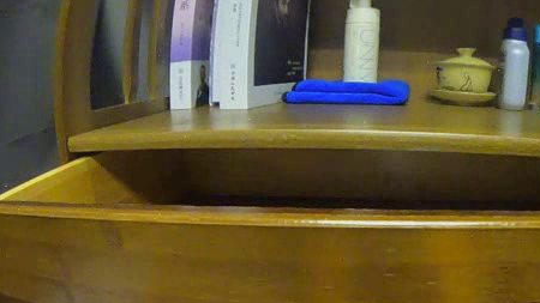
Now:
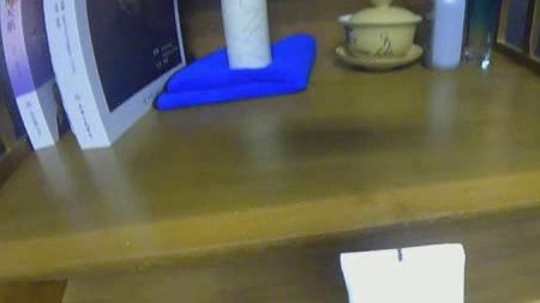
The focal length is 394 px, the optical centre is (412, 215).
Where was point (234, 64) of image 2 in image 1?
[349, 80]
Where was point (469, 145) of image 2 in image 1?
[524, 127]
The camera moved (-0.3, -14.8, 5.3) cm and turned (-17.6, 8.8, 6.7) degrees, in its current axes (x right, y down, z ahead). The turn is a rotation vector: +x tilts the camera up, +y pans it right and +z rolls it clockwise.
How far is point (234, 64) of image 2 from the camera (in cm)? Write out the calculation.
In image 1: (349, 80)
Lens distortion: too large to triangulate
Estimated depth ≈ 33.1 cm
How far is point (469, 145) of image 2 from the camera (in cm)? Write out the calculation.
In image 1: (524, 127)
Lens distortion: too large to triangulate
Estimated depth ≈ 25.3 cm
